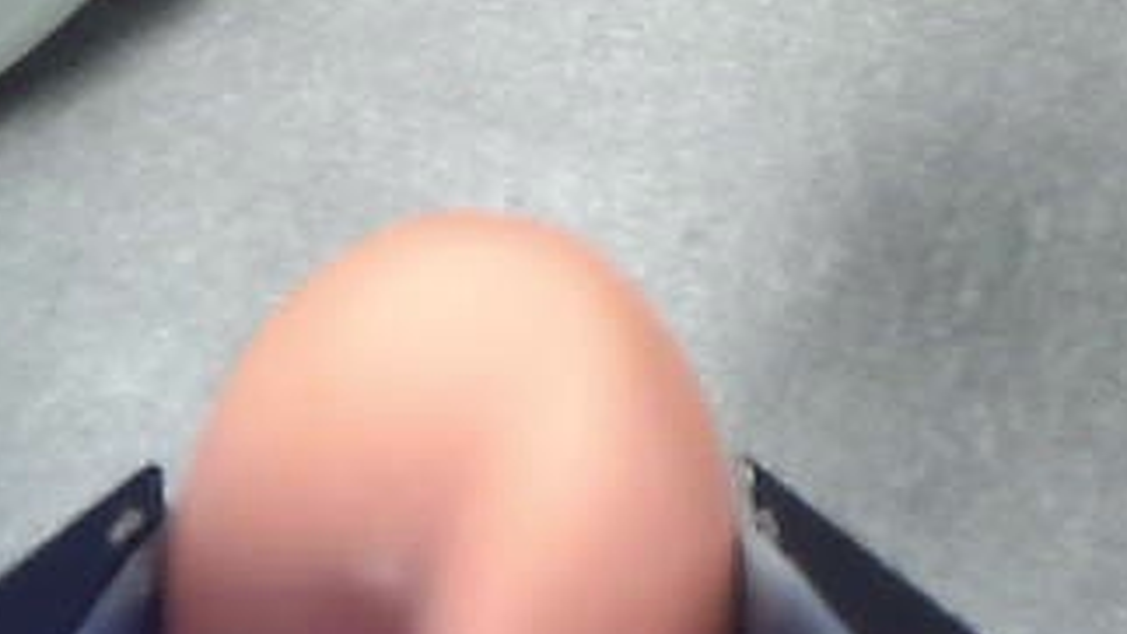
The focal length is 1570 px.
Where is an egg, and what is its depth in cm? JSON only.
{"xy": [456, 548], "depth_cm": 10.0}
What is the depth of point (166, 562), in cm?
11.4
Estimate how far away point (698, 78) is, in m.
0.276
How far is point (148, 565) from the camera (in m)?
0.111
